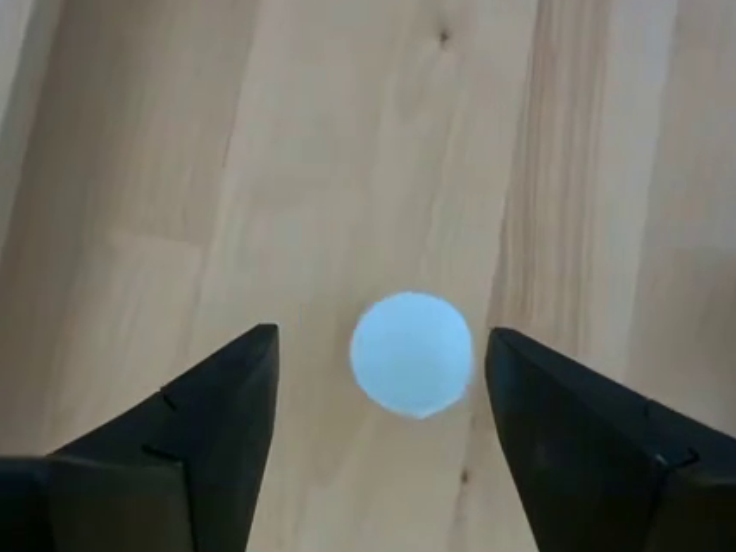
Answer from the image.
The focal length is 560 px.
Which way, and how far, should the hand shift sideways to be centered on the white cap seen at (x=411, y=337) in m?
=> That's 0.007 meters right.
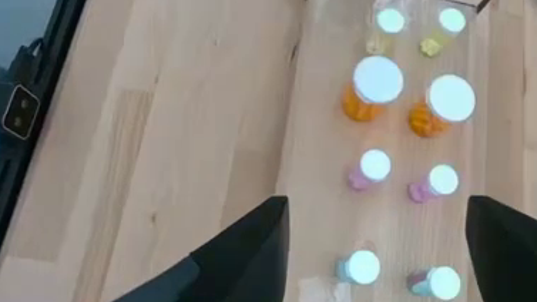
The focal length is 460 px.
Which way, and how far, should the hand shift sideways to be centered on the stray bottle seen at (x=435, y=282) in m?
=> That's 0.076 meters right.
